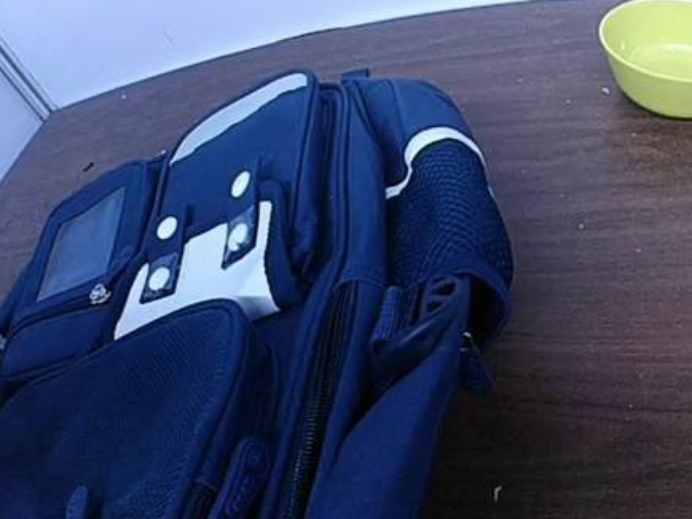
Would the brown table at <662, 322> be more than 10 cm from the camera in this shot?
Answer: yes
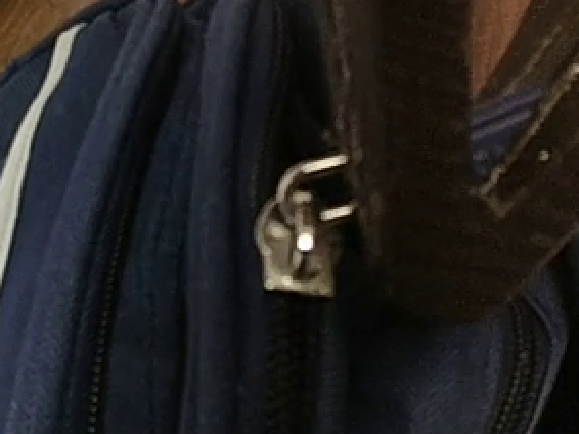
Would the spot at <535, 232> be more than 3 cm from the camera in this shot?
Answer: yes
